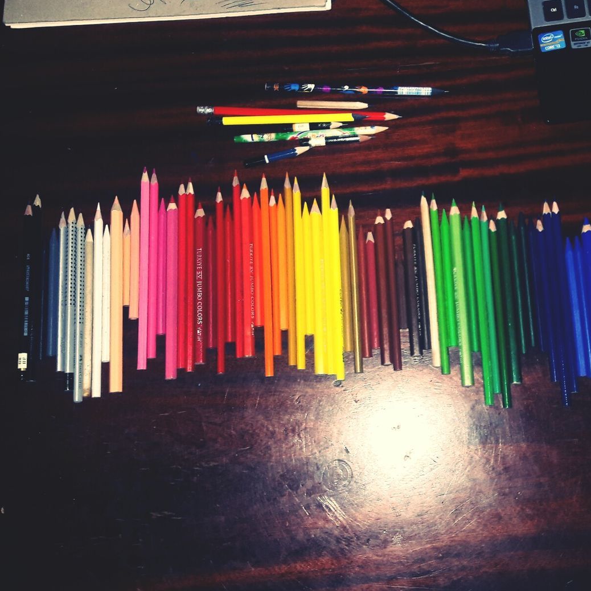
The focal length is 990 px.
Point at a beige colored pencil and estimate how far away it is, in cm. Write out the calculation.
Position in the image: (116, 299)
Opposite edges: (114, 390), (116, 197)
Apparent size = √((116 - 114)² + (390 - 197)²) = 193 px
Physical size ≈ 16.9 cm
Depth = focal length · physical size / apparent size = 990 · 16.9 / 193 = 86.7 cm
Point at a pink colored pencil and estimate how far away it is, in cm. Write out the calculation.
Position in the image: (144, 270)
Opposite edges: (141, 368), (146, 168)
Apparent size = √((146 - 141)² + (368 - 168)²) = 200 px
Physical size ≈ 17.5 cm
Depth = focal length · physical size / apparent size = 990 · 17.5 / 200 = 86.6 cm
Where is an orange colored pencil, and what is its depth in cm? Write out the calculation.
Position in the image: (266, 280)
Opposite edges: (265, 176), (269, 375)
Apparent size = √((269 - 265)² + (375 - 176)²) = 199 px
Physical size ≈ 17.3 cm
Depth = focal length · physical size / apparent size = 990 · 17.3 / 199 = 86.1 cm
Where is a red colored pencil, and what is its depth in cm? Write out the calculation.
Position in the image: (181, 273)
Opposite edges: (181, 367), (182, 184)
Apparent size = √((182 - 181)² + (367 - 184)²) = 183 px
Physical size ≈ 16.0 cm
Depth = focal length · physical size / apparent size = 990 · 16.0 / 183 = 86.6 cm
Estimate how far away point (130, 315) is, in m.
0.862
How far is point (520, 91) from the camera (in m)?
0.909
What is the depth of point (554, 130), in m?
0.901
